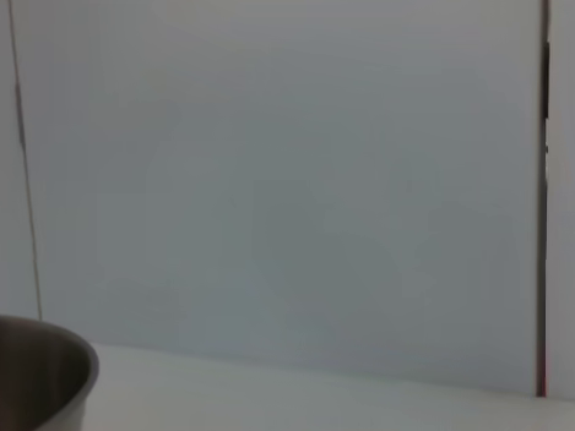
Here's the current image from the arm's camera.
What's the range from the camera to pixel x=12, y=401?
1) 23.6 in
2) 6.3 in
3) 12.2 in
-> 3
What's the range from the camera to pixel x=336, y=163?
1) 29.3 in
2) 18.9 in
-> 2
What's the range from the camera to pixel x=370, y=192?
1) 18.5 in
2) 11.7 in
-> 1
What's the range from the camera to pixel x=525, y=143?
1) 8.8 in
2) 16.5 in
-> 2
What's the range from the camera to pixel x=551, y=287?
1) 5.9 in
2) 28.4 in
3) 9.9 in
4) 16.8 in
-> 4
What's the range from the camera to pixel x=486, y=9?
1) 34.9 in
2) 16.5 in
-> 2
